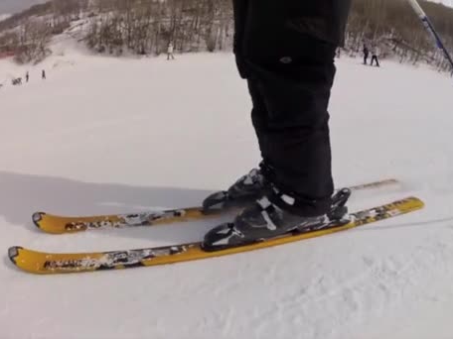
Input: Point [23, 9] or point [295, 42]: which one is nearer the camera? Answer in JSON.
Output: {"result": "point [295, 42]"}
Input: Is the gap between the camera and the yellow ski near [190, 248] smaller than 2 metres? Answer in JSON.
Output: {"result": false}
Input: point [131, 221] further than 2 metres from cam
Answer in JSON.
Output: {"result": true}
Input: How far is point [3, 192] from me, looking through this camera? I need it in m. Round it. Answer in JSON.
Output: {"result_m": 3.1}
Input: Measure the straight-line distance from point [23, 9] to the yellow ski near [190, 248]. I need it in m. Round it. Answer in JSON.
Output: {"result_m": 1.2}
